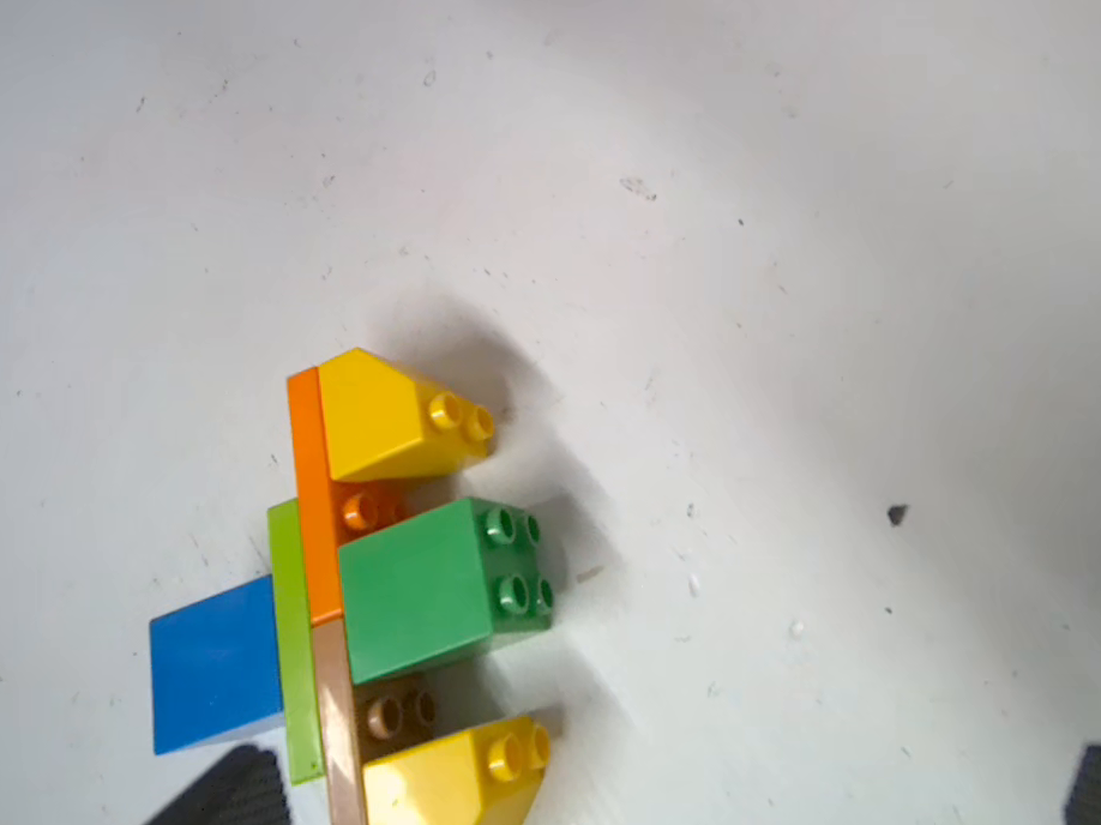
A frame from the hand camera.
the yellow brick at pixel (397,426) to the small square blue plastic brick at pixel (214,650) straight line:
2.8 inches
